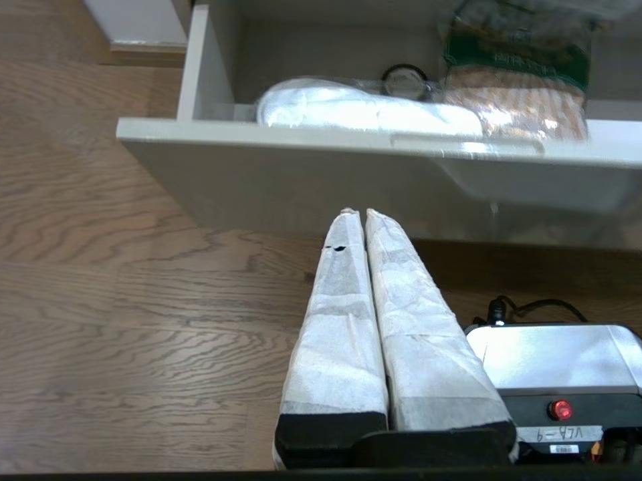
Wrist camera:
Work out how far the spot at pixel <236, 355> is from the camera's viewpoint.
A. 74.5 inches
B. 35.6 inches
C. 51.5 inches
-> B
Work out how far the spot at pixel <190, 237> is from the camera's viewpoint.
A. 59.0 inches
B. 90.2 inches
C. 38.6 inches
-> C
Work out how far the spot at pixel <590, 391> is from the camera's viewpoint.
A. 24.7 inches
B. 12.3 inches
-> A
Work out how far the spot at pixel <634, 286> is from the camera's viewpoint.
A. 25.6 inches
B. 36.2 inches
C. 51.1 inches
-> B
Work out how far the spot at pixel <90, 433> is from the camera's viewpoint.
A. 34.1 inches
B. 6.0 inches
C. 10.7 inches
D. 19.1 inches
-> A
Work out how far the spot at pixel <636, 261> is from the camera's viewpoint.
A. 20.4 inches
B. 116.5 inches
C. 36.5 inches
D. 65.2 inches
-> C
